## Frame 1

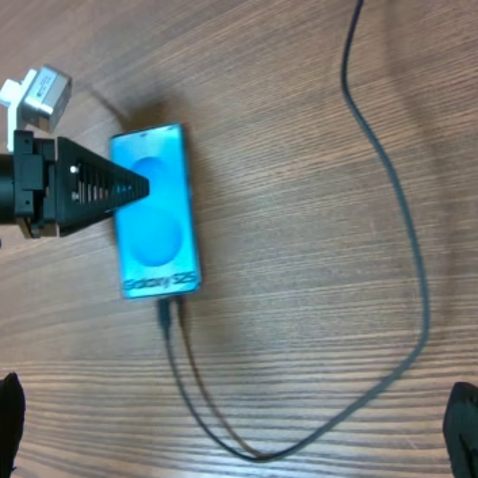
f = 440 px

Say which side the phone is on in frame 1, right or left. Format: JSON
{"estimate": "left"}
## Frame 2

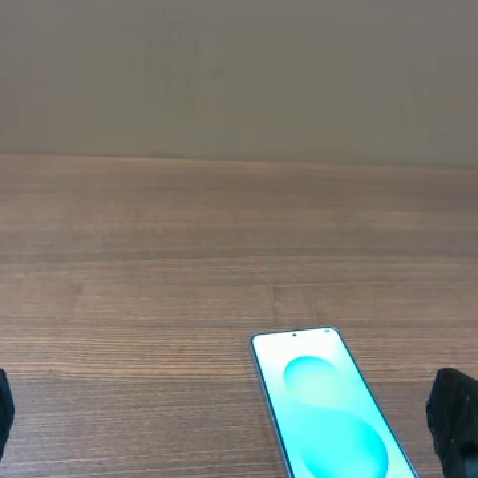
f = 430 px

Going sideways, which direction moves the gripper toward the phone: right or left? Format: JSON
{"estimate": "right"}
